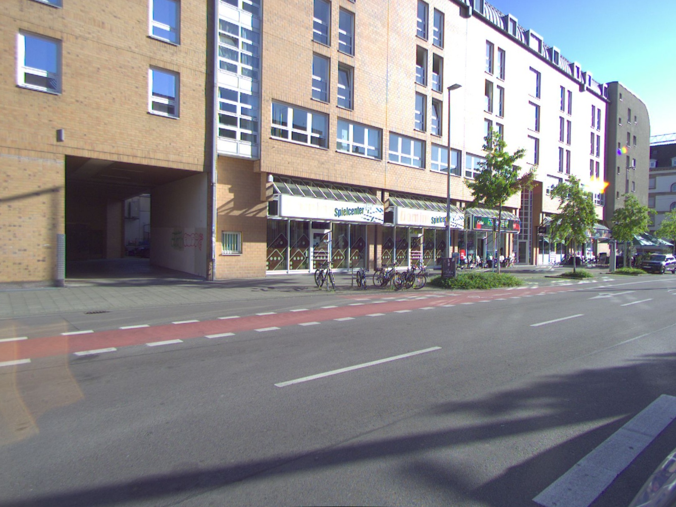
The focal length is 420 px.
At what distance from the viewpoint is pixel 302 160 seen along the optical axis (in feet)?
66.4

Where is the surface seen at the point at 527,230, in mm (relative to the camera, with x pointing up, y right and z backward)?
(1986, 17293, -38056)

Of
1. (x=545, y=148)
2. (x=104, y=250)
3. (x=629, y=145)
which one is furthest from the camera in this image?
(x=629, y=145)

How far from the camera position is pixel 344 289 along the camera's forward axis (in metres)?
16.0

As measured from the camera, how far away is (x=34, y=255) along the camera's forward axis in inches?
541

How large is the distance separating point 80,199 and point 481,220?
27.6 m

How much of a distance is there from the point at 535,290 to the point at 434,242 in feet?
39.0

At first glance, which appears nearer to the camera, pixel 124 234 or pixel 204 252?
pixel 204 252

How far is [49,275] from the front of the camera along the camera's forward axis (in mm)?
14018

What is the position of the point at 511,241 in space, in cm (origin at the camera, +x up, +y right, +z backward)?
(100, 1435, -3443)

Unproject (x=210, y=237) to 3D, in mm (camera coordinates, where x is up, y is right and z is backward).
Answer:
(653, -5270, -17435)

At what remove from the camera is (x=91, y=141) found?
14.7m

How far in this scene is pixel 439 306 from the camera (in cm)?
1133

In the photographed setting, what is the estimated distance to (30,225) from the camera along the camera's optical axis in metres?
13.6

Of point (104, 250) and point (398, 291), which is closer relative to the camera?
point (398, 291)

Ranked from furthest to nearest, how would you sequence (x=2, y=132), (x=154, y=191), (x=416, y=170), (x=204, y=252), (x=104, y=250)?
(x=104, y=250) → (x=416, y=170) → (x=154, y=191) → (x=204, y=252) → (x=2, y=132)

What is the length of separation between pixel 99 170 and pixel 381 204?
1360cm

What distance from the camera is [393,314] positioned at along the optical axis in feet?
32.4

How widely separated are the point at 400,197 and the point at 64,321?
19.3 meters

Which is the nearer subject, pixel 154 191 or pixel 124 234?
pixel 154 191

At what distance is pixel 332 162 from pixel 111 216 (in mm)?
18122

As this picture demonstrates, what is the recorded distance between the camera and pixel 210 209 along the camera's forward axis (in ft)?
57.3

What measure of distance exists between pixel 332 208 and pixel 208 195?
6.13 meters
